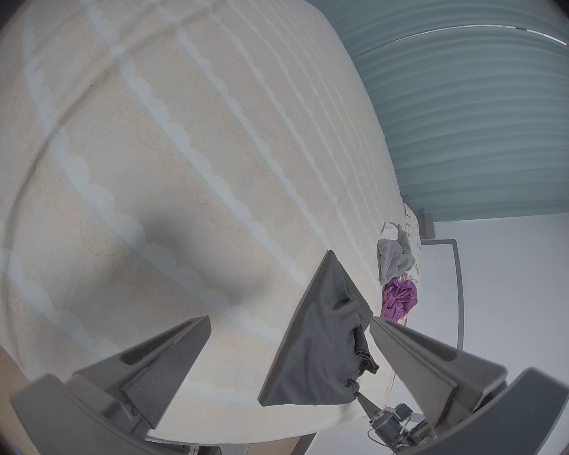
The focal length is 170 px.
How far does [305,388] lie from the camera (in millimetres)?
188

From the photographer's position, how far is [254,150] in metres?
0.181

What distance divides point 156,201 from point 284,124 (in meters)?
0.188

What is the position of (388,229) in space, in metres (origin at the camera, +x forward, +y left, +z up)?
(0.543, -0.357, -0.002)

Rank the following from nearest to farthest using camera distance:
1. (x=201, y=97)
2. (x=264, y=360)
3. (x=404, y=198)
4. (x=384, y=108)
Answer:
(x=201, y=97)
(x=264, y=360)
(x=384, y=108)
(x=404, y=198)

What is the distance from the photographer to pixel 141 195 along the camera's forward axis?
100 millimetres

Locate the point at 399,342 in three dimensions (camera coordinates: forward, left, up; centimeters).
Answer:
(6.0, -5.3, -5.2)

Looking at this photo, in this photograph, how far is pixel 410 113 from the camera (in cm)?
101.6

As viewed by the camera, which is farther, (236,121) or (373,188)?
(373,188)

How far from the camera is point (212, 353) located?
0.393 feet

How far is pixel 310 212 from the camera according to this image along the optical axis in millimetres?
245

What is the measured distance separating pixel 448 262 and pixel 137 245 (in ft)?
5.913

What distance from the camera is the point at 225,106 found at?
0.155 meters

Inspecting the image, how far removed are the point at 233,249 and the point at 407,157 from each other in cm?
169.4

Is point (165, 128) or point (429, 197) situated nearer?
point (165, 128)

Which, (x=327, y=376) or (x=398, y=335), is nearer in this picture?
(x=398, y=335)

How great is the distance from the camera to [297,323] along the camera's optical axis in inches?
7.48

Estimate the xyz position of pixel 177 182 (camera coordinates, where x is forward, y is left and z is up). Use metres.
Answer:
(0.120, 0.082, 0.035)

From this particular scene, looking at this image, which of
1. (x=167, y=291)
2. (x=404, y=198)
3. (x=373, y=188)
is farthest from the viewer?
(x=404, y=198)

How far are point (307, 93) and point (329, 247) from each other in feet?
0.932

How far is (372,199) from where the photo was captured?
50.0 cm

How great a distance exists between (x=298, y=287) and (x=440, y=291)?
4.856 feet

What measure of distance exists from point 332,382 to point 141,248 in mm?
330
